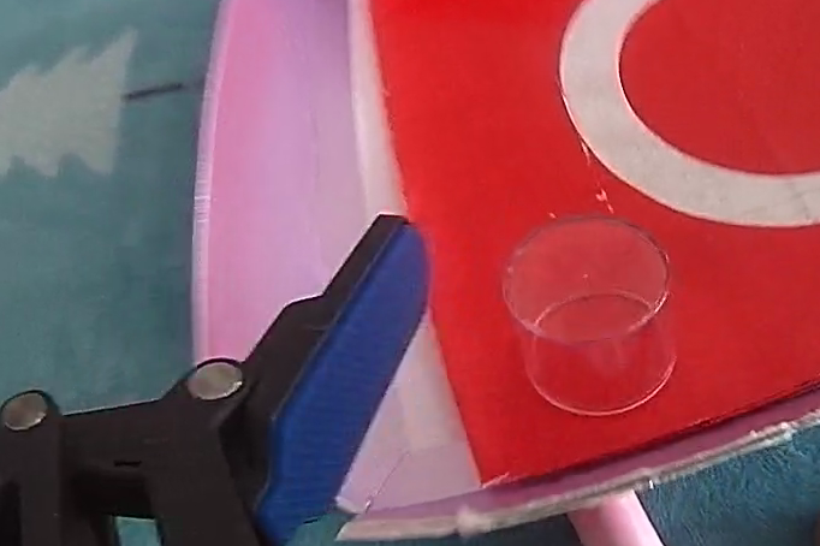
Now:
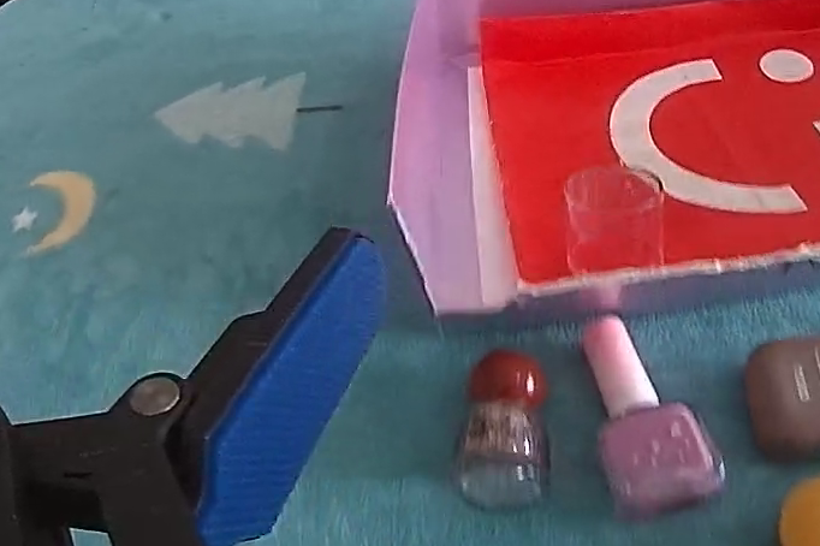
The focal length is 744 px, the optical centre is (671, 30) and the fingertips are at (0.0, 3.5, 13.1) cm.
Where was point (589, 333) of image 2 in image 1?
[589, 524]
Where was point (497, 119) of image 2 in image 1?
[393, 80]
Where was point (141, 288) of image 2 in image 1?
out of view
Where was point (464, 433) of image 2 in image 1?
out of view
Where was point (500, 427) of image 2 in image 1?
out of view
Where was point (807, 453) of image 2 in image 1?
out of view
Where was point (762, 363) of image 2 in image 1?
out of view
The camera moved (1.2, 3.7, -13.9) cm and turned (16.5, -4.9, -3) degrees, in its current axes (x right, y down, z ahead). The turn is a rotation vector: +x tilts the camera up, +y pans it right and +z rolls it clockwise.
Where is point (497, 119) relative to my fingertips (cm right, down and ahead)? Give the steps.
In image 1: (393, 80)
Lens distortion: small
With the camera's turn undone = (393, 80) rotated by (-16.5, 4.9, 3) degrees = (442, 287)
Disparity in y = 287 - 119 = 168 px
Pixels from centre = 287 - 30 = 257 px
Depth = (focal length * move down - pixels from centre * move ahead) / disparity = (744 * 3.7 - 257 * (-13.9)) / 168 = (2752.8 - (-3572.3)) / 168 = 6325.1 / 168 = 37.6 cm
Right of the camera: about -9.0 cm
Down from the camera: about 4.6 cm
Offset = (right, down, depth) - fingertips = (-9.0, 4.6, 37.6) - (0.0, 3.5, 13.1) = (-9.0, 1.1, 24.5) cm
Is that point where the fingertips would close? no
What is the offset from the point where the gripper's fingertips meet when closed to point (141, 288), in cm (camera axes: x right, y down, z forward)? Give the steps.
In image 1: out of view, so can't triangulate
Estimated depth: about 24.0 cm
Right of the camera: about -22.3 cm
Down from the camera: about 10.8 cm
Offset = (right, down, depth) - fingertips = (-22.3, 10.8, 24.0) - (0.0, 3.5, 13.1) = (-22.3, 7.3, 10.9) cm
Is that point where the fingertips would close? no
